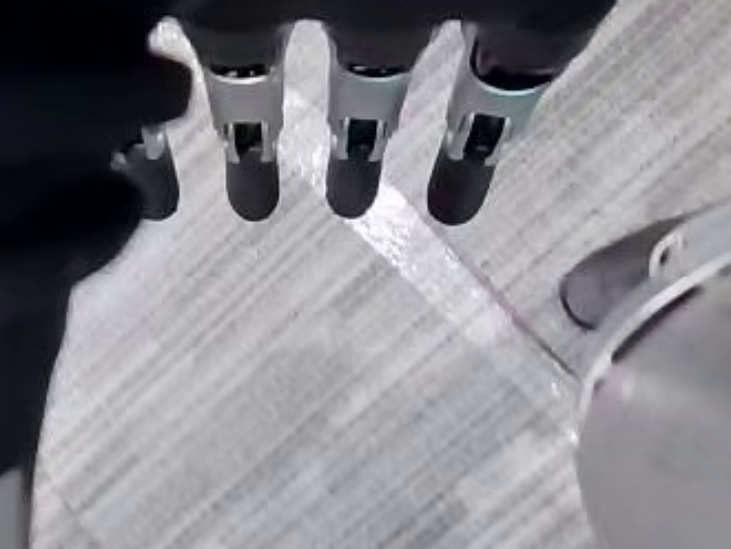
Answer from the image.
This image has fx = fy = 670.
Is pixel [249, 297] at less than 960 mm from the camera?
Options: Yes | No
Yes
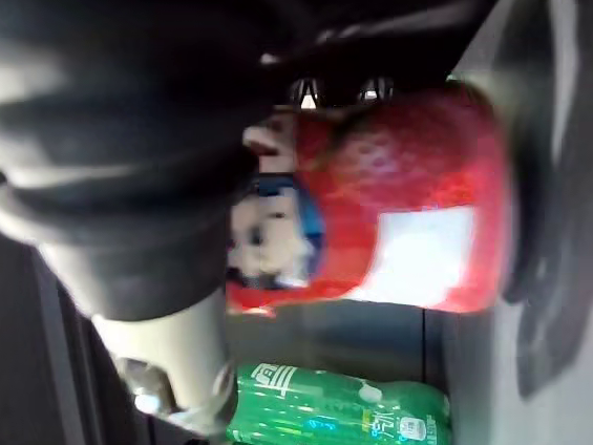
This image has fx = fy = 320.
Is pixel [335, 121] at less than 46 mm from the camera?
Options: No | Yes
No
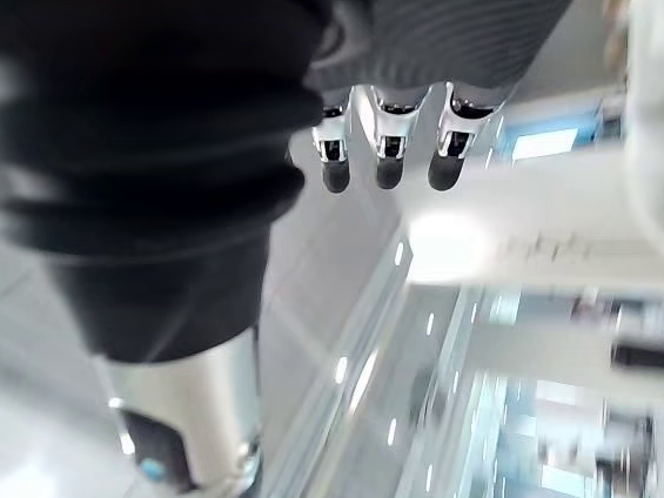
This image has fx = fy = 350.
Is pixel [243, 370] at less than 200 mm from the camera?
Options: Yes | No
Yes
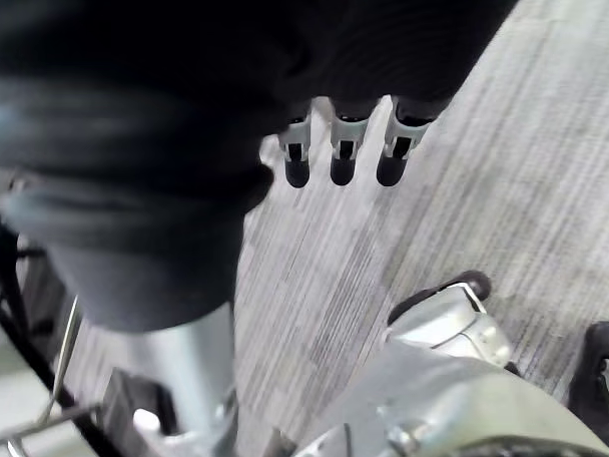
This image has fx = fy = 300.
Is pixel [86, 342] at less than 400 mm from the camera?
Options: Yes | No
No
